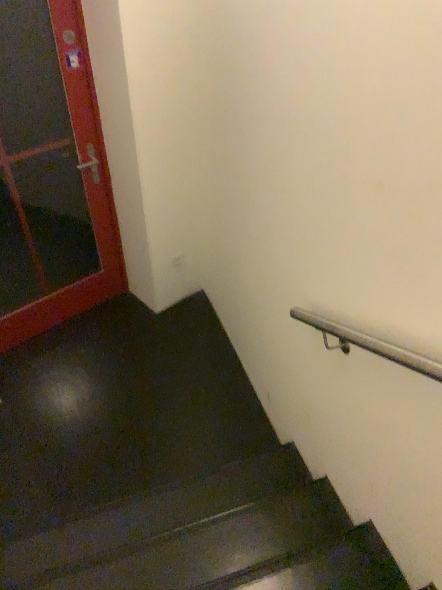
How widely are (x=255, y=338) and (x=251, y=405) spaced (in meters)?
0.39

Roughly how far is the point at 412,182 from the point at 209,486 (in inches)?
61.5

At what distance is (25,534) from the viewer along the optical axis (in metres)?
1.96

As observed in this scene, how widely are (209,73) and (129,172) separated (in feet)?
2.19

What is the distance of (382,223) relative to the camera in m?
1.24

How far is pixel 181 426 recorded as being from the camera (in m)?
2.53

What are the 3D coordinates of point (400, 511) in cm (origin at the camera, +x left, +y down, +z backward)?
(-54, 67, -148)

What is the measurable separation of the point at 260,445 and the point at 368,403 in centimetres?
96

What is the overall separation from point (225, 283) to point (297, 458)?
1.02 m

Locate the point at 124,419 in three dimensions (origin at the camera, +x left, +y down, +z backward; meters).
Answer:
(0.50, 0.68, -2.57)

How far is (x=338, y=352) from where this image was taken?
165cm

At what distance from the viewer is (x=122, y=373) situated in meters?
2.79

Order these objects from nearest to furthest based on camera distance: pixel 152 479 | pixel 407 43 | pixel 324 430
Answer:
pixel 407 43 → pixel 324 430 → pixel 152 479

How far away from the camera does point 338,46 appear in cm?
124

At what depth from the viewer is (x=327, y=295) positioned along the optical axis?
1.63 meters

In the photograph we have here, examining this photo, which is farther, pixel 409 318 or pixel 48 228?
pixel 48 228

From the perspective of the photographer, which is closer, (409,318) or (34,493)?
(409,318)

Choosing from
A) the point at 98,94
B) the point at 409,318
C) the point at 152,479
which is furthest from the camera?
the point at 98,94

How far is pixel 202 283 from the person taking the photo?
3.32 meters

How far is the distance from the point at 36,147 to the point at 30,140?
101 centimetres

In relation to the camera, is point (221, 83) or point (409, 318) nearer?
point (409, 318)

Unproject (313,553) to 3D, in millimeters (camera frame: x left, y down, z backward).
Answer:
(-307, 873, -1622)

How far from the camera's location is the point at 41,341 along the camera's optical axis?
2.97 m
